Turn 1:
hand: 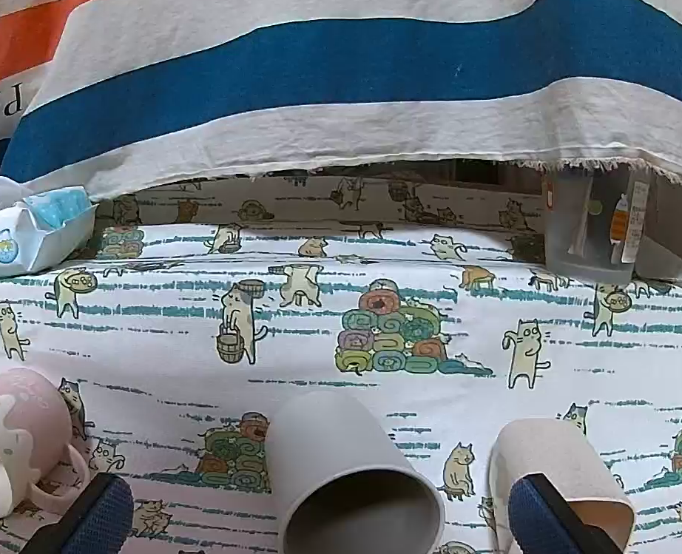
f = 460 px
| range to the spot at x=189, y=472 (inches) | 11.7 |
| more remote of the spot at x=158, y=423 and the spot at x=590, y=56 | spot at x=158, y=423 |
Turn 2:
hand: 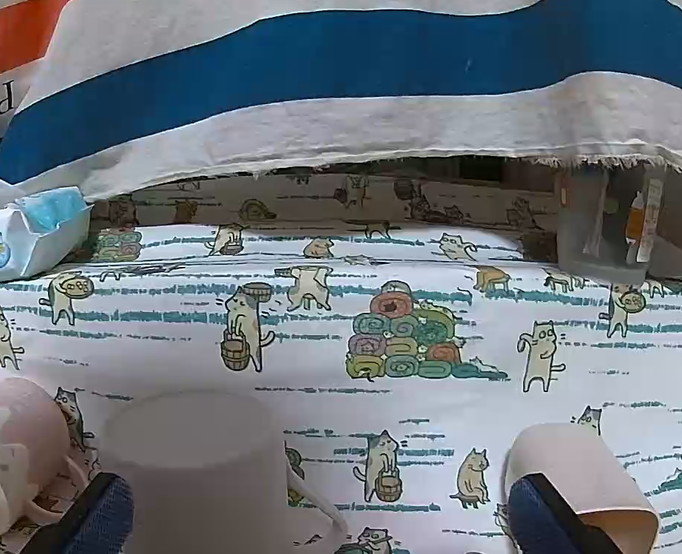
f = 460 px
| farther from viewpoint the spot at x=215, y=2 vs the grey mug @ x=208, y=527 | spot at x=215, y=2 |
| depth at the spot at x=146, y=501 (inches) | 5.0 |
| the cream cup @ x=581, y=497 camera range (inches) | 7.0 |
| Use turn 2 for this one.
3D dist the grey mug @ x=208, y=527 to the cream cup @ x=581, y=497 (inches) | 6.7 |
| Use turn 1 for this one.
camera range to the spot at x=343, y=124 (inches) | 12.1 |
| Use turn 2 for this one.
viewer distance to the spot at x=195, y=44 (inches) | 11.8 |
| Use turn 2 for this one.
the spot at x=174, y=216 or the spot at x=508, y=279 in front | spot at x=508, y=279 |
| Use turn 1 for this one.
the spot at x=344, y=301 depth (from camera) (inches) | 11.4 |
